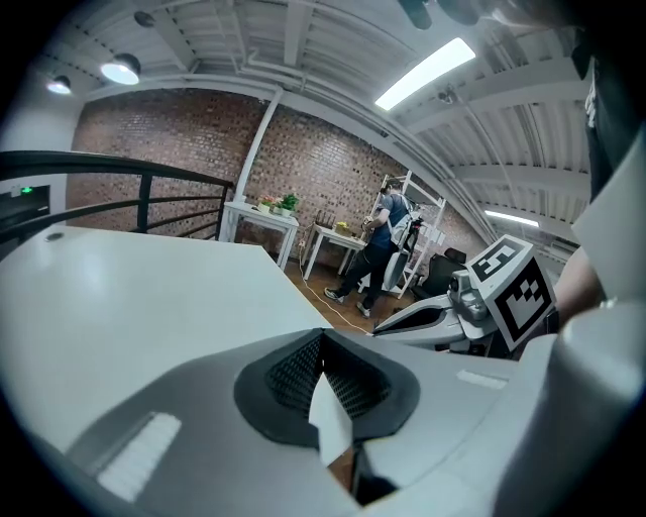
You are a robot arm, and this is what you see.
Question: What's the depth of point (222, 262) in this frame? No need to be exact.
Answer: Approximately 0.4 m

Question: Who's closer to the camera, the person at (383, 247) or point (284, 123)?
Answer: The person at (383, 247)

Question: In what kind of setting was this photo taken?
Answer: The photo was taken indoors, in a large room with a brick wall and an exposed ceiling.

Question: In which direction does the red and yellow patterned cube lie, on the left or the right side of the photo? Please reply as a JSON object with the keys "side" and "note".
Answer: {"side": "right", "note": "The patterned cube is black and white, not red and yellow."}

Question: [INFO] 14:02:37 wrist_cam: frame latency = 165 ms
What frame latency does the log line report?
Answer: The log line reports a frame latency of 165 ms.

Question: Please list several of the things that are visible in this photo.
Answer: Person, tables, potted plants, railing, ceiling lights, shelving

